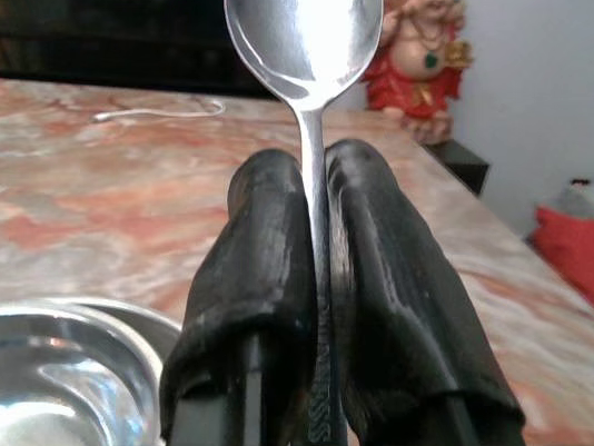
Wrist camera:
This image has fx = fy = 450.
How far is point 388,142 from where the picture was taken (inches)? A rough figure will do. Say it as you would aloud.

Twenty-nine inches

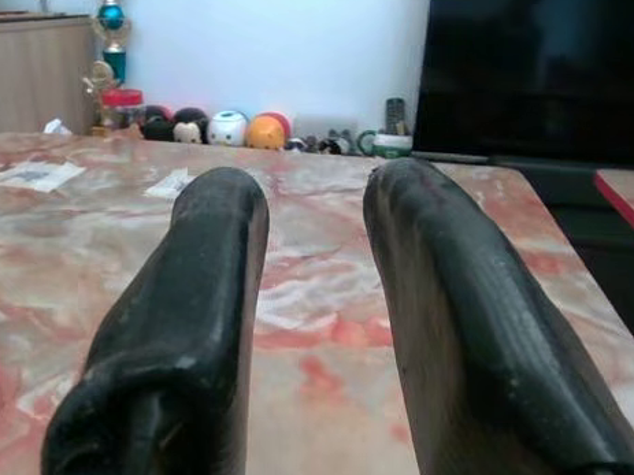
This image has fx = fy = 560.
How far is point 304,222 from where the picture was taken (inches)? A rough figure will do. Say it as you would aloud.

Twenty-four inches

